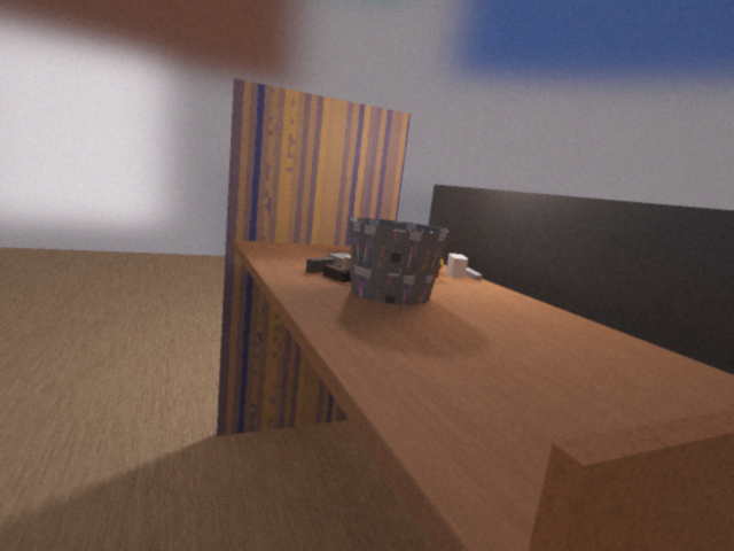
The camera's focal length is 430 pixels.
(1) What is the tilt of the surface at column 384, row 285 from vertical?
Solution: approximately 7°
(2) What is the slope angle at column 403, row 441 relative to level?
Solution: approximately 0°
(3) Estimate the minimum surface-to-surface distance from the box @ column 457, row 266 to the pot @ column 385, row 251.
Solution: approximately 257 millimetres
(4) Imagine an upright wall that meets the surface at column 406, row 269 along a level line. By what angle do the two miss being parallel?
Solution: approximately 7°
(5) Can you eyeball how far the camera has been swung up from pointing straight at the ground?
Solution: approximately 78°
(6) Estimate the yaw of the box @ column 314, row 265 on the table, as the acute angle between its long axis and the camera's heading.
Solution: approximately 36°
